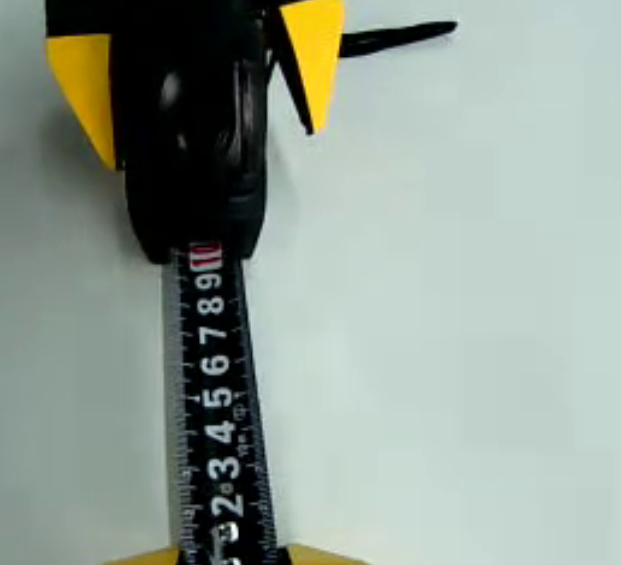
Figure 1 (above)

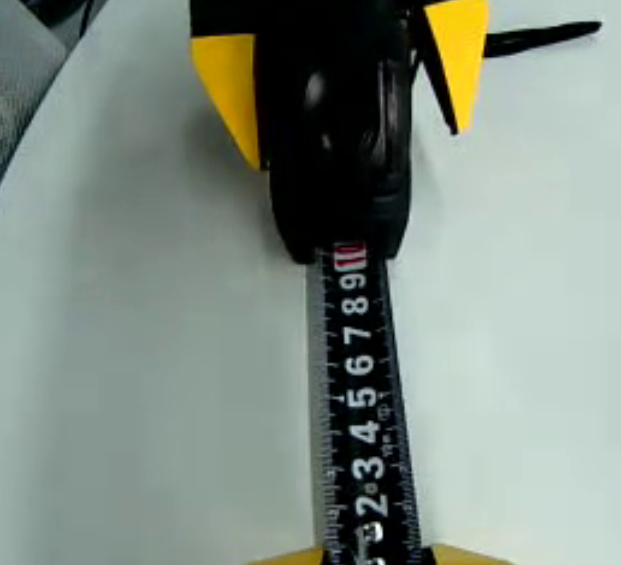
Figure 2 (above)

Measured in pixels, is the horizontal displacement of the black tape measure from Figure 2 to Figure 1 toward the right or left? Left.
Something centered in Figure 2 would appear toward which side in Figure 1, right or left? Left.
